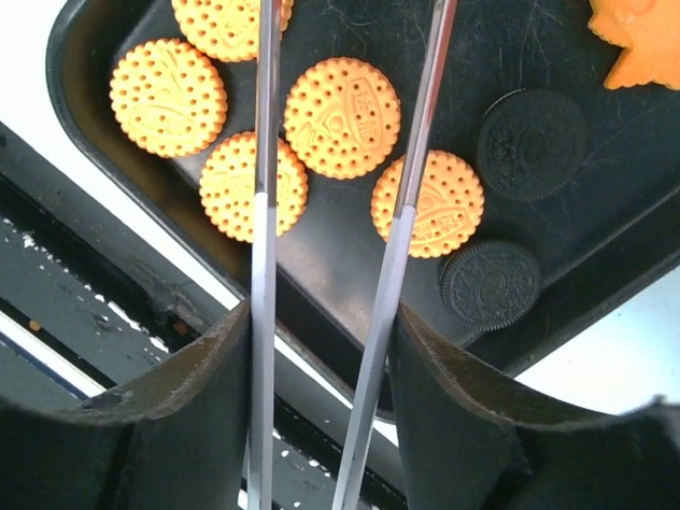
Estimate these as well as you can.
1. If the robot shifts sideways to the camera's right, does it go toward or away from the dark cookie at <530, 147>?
Toward.
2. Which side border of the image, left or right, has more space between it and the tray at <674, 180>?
Left.
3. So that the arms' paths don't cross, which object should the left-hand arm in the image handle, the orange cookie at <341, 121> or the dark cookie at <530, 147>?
The orange cookie.
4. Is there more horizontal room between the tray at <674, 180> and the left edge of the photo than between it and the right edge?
Yes.
